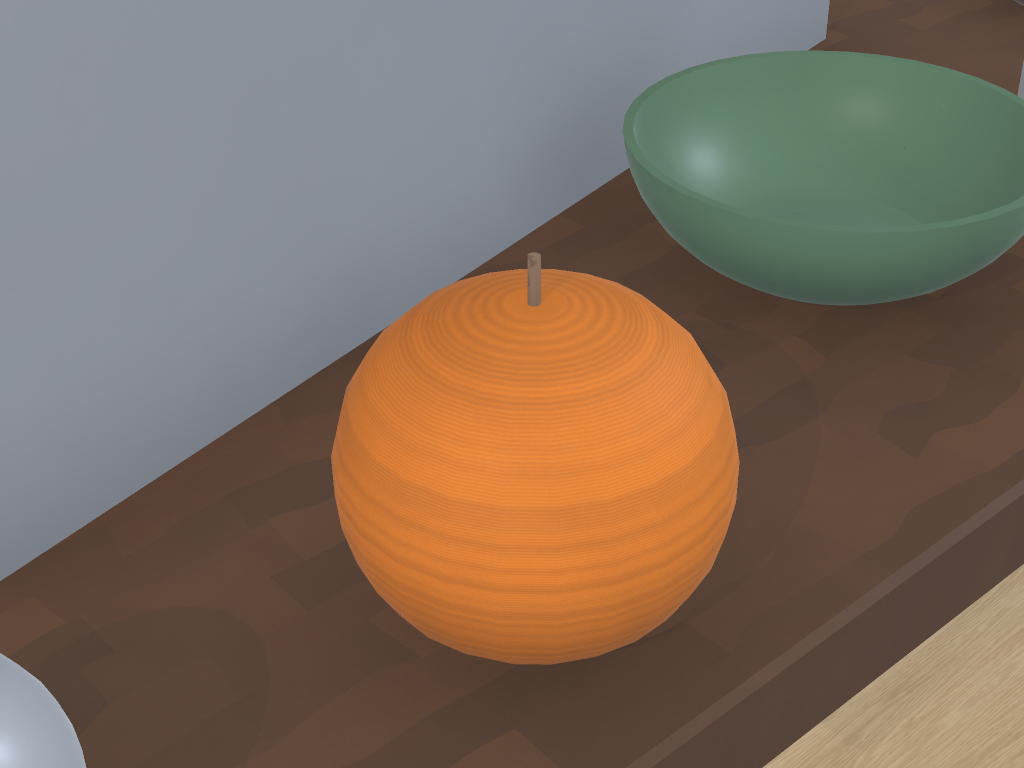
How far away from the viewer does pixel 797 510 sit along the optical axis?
361mm

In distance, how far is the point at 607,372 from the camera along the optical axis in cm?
28.2

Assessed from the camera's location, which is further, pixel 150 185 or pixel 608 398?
pixel 150 185

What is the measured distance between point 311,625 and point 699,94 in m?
0.230

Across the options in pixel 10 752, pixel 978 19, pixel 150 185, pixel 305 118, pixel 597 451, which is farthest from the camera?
pixel 978 19

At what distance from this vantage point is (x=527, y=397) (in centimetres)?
27.7

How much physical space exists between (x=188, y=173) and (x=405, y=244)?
0.088 meters

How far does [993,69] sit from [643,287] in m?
0.214

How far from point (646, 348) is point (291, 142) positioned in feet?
0.416

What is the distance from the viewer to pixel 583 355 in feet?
0.927

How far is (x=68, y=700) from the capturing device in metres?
0.313

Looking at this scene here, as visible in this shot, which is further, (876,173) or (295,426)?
(876,173)

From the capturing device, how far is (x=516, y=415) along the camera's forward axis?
27.6 cm

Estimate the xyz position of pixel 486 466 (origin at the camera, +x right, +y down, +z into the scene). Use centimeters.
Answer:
(-0.4, 1.5, 27.5)

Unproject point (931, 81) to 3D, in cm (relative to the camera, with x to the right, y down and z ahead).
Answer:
(12.9, -9.3, 47.9)

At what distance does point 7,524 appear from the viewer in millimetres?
340

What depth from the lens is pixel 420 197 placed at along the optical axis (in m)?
0.425

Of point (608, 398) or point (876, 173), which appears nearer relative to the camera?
point (608, 398)

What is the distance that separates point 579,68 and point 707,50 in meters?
0.081

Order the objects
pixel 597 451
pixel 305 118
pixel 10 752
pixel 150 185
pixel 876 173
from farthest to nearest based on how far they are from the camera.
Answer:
1. pixel 876 173
2. pixel 305 118
3. pixel 150 185
4. pixel 597 451
5. pixel 10 752

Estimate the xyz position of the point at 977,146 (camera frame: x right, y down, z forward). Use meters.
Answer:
(0.140, -0.072, 0.469)

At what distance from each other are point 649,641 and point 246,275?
133mm

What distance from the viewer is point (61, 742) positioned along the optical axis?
0.250 m
